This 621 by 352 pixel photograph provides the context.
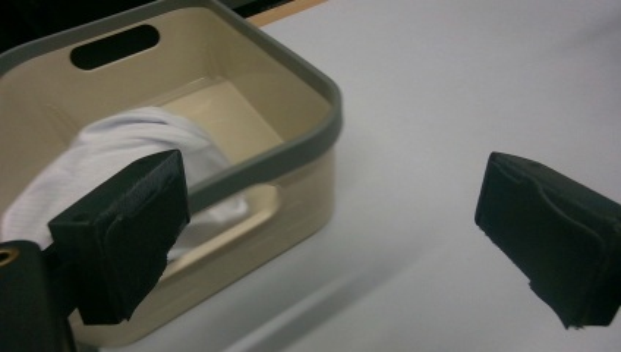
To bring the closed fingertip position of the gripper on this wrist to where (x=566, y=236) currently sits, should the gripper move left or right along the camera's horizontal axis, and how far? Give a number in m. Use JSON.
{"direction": "right", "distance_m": 0.041}

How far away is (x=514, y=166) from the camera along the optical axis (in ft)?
0.254

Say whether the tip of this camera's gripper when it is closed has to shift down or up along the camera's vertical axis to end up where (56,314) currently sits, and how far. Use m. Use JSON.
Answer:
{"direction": "down", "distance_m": 0.020}

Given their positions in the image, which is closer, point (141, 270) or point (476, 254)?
point (141, 270)

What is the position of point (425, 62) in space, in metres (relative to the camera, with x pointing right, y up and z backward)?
(0.122, 0.120, -0.336)

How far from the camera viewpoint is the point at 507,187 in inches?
3.08

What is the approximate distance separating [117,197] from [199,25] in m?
0.301

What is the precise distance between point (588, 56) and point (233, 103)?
347 mm

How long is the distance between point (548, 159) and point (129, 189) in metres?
0.266

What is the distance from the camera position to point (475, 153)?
24.1 centimetres

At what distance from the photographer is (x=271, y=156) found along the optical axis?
0.146 metres

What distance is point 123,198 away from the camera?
0.066 m

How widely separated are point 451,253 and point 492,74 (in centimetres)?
20.6

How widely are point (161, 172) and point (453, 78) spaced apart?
0.304 metres

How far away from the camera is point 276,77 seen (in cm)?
23.5

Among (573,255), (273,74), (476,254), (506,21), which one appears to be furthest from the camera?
(506,21)

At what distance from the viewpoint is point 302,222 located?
19.8 cm

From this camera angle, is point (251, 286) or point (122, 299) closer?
point (122, 299)

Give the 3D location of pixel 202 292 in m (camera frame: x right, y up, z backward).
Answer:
(-0.063, -0.068, -0.184)

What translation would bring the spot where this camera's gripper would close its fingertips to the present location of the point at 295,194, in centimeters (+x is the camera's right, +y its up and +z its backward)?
(-1.8, -0.8, -6.4)

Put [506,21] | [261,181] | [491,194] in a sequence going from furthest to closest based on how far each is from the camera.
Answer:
[506,21] → [261,181] → [491,194]

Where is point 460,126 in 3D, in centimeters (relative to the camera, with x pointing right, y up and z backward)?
(12.4, 4.1, -26.3)

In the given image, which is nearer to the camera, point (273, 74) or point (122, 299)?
point (122, 299)

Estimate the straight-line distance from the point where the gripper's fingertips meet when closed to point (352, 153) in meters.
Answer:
0.150

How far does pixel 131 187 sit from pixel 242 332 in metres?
0.134

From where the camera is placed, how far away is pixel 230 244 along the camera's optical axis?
16.7cm

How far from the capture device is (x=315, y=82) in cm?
19.1
